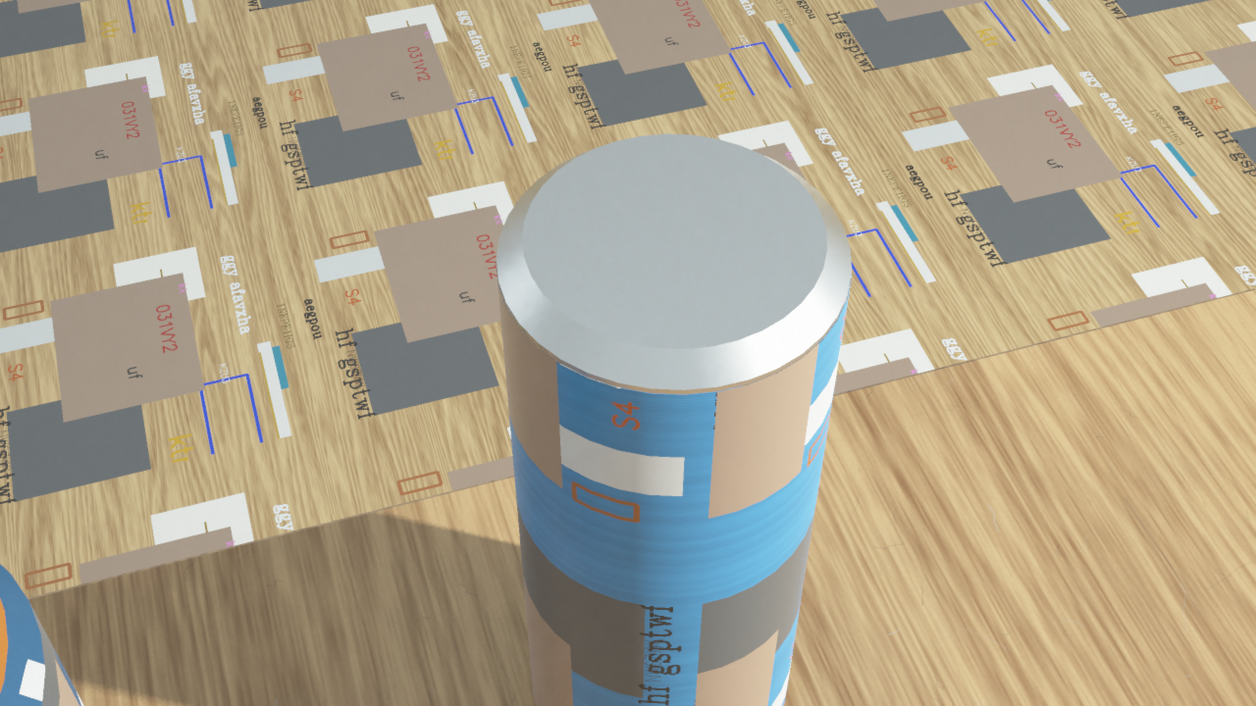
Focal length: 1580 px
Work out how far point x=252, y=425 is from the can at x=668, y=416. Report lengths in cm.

roughly 108.6cm

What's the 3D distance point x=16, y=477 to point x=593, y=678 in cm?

roughly 105.5cm

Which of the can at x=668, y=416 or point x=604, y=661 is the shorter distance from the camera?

the can at x=668, y=416

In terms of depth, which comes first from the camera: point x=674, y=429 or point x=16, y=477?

point x=674, y=429

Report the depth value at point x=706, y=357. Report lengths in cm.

roughly 21.8cm

